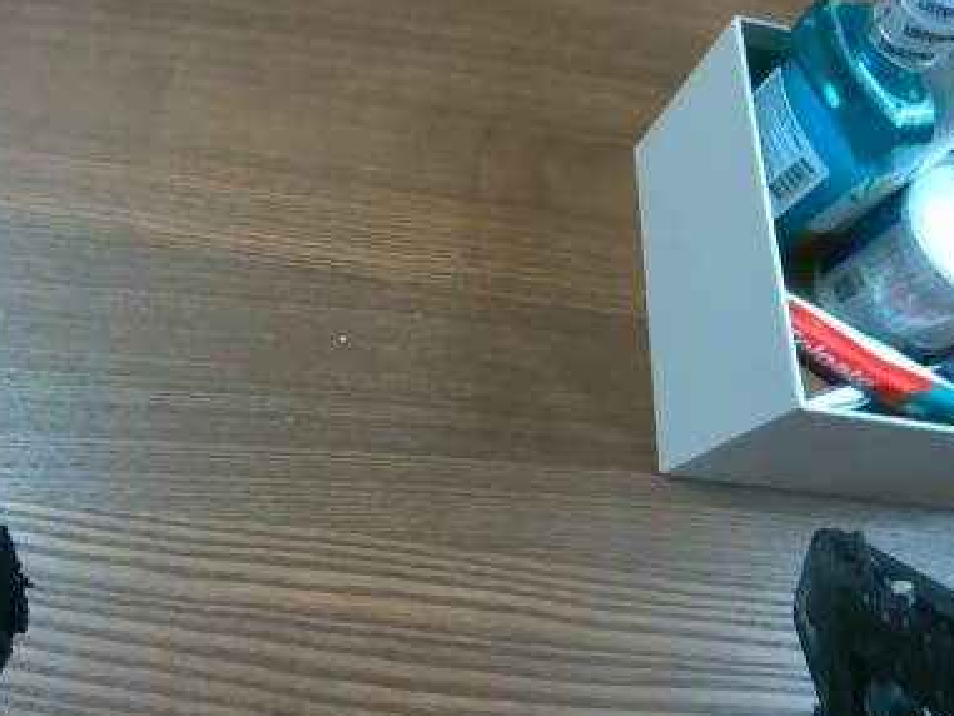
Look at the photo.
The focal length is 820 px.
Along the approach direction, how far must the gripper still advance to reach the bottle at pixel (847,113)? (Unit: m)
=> 0.249 m from the fingertips.
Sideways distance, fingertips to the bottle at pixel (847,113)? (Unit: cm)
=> I'd say 17.4 cm right.
